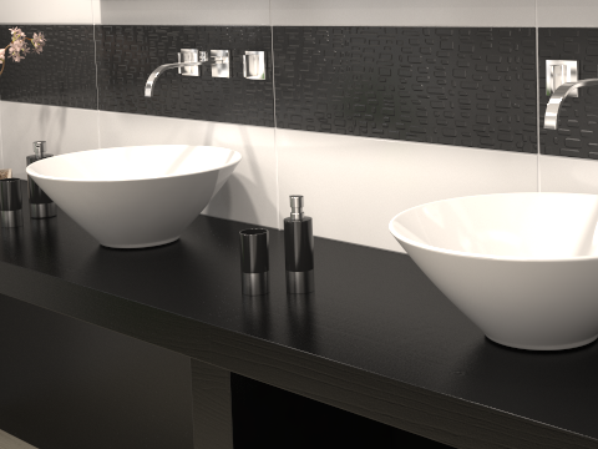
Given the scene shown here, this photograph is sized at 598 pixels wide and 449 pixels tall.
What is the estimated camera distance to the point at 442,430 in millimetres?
1835

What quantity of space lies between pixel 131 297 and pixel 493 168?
0.85 metres

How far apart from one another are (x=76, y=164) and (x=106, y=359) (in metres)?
0.67

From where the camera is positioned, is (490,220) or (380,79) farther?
(380,79)

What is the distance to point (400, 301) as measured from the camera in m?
2.34

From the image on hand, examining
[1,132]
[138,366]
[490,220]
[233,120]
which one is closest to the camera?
[490,220]

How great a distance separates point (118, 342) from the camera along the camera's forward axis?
3392 mm

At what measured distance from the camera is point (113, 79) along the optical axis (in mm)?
3521

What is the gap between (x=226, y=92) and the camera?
3.13 m

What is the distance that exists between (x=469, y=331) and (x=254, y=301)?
1.63 feet

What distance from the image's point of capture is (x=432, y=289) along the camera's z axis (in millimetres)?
2409

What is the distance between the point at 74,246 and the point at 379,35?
3.23 ft

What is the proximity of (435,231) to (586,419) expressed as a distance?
603mm

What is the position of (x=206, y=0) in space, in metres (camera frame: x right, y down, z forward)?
(-0.27, -0.64, 3.12)

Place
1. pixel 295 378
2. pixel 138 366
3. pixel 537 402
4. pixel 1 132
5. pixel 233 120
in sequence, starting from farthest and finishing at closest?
pixel 1 132
pixel 138 366
pixel 233 120
pixel 295 378
pixel 537 402

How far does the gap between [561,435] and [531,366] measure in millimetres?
271

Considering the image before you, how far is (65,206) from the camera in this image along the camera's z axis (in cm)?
283

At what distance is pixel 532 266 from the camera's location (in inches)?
70.3

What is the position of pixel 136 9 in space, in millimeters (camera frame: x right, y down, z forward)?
(-500, -659, 3373)

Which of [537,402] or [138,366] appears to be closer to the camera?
[537,402]

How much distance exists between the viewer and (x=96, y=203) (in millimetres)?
2754

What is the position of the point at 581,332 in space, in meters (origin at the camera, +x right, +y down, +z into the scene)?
(0.50, 0.19, 1.95)
